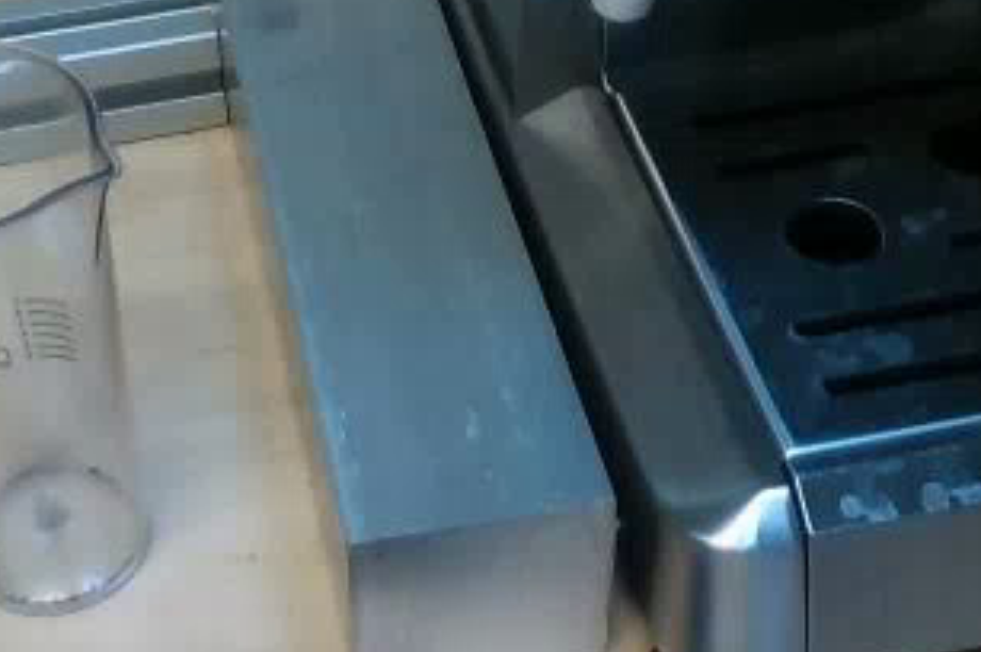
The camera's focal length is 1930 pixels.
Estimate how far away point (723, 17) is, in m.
0.418
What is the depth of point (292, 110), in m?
0.433
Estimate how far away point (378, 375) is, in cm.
38.0
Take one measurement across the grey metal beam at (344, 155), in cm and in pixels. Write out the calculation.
Actual span ≈ 5.0 cm
Edge pixels: (260, 175), (481, 125)
Span in the image = √((481 − 260)² + (175 − 125)²) = 227 px
